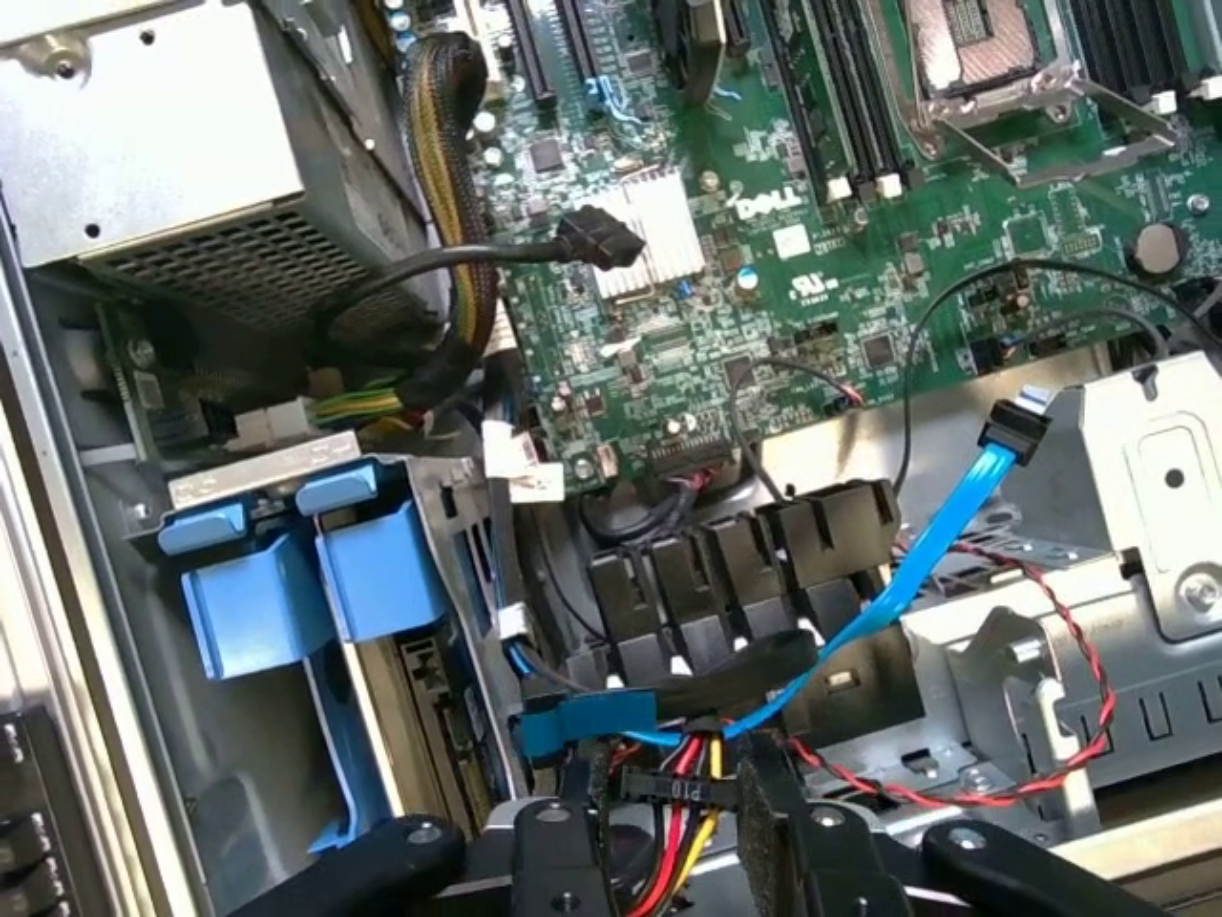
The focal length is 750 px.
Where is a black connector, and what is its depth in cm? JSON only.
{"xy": [596, 239], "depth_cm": 23.7}
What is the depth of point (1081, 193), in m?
0.315
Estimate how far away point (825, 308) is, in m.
0.313
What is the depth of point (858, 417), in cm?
32.7
